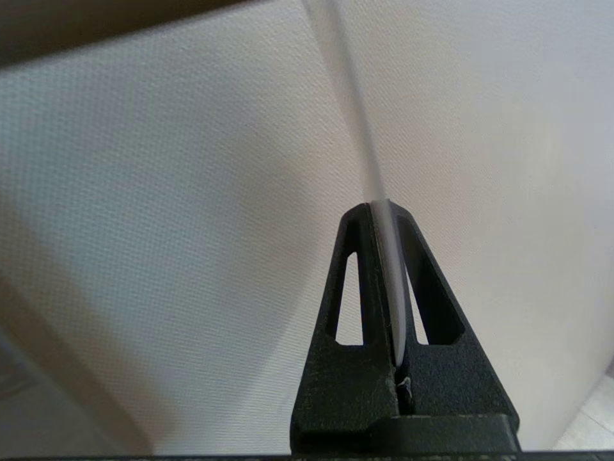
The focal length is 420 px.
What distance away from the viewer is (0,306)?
4.55 inches

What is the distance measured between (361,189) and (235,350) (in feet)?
0.281

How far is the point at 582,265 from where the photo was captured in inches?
18.22

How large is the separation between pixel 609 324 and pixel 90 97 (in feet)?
2.895

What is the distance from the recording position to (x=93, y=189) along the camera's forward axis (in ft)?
0.385

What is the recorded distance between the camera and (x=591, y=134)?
32.8 centimetres

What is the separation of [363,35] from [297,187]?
0.202ft

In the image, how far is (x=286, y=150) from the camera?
0.151 m

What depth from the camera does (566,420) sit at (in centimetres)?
82.3

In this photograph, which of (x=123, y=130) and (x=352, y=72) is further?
(x=352, y=72)

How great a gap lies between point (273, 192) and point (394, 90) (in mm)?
69

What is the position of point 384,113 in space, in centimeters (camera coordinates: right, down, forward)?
(3.2, -4.9, 17.4)

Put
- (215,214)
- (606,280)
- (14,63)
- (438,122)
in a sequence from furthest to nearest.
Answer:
(606,280) → (438,122) → (215,214) → (14,63)

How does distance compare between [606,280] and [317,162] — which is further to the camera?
[606,280]

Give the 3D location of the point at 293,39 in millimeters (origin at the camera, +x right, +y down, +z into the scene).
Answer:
(-4, -62, 136)

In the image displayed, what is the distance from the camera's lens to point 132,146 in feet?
0.390

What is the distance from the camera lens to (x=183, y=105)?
0.404ft

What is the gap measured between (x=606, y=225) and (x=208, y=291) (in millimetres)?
490

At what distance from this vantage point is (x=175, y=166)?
12.9cm

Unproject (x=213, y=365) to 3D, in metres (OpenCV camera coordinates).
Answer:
(-0.037, 0.054, 0.168)

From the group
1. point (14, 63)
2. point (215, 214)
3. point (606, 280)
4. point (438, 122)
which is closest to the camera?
point (14, 63)

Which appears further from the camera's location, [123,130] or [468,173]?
[468,173]

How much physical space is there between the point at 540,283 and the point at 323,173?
1.060 feet
